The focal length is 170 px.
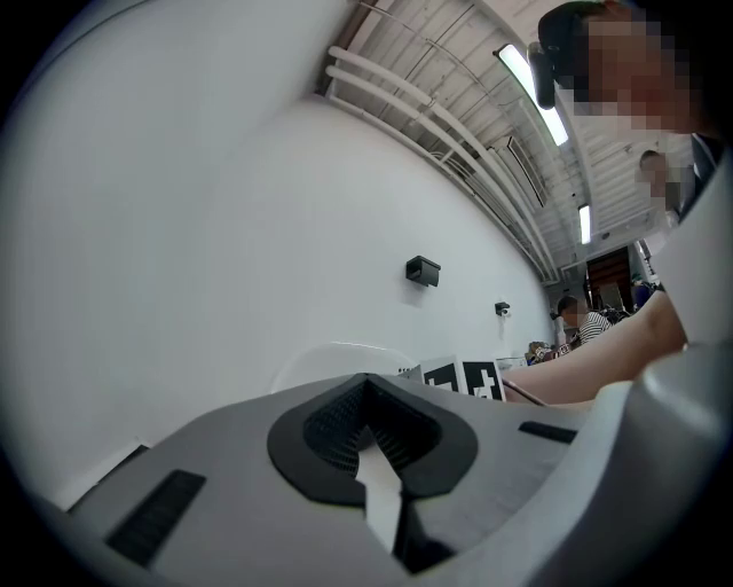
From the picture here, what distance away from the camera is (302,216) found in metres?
0.747

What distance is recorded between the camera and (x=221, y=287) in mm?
510

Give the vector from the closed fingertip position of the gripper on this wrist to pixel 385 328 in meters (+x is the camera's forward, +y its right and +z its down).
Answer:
(0.694, 0.078, 0.118)

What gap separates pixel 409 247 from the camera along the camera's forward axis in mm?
1047

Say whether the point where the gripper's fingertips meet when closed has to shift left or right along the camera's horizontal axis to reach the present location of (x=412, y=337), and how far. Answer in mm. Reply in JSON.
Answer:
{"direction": "right", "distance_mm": 231}

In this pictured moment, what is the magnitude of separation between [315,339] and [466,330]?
3.427 ft

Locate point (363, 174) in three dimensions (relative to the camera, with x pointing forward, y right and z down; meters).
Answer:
(1.036, -0.024, -0.793)

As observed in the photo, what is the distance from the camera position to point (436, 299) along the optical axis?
41.13 inches

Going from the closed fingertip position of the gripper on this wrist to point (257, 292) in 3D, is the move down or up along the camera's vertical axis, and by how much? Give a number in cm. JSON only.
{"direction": "up", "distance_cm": 5.1}

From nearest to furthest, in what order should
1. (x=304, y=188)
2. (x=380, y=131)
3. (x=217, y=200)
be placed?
(x=217, y=200), (x=304, y=188), (x=380, y=131)

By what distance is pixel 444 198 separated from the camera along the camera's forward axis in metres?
1.527

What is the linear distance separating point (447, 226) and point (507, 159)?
4.964ft

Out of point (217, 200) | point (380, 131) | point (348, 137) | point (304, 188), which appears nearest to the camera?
point (217, 200)

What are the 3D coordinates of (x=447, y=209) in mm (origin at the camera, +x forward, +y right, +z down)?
(1477, 766, -796)

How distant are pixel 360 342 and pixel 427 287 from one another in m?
0.567

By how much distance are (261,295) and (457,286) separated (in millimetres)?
1236

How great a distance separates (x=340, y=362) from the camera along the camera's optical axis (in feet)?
1.240

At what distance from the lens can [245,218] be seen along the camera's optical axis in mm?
611

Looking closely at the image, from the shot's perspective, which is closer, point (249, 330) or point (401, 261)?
point (249, 330)

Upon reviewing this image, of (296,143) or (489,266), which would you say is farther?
(489,266)

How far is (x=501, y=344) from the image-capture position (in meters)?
1.385

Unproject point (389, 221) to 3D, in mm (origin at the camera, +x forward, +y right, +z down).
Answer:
(1024, 142, -438)

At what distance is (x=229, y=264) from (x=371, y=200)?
85.0cm

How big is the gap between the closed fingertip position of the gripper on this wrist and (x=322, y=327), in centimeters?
58.8

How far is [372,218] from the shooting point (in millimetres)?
962

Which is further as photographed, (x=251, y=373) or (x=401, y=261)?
(x=401, y=261)

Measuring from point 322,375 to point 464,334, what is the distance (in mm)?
1103
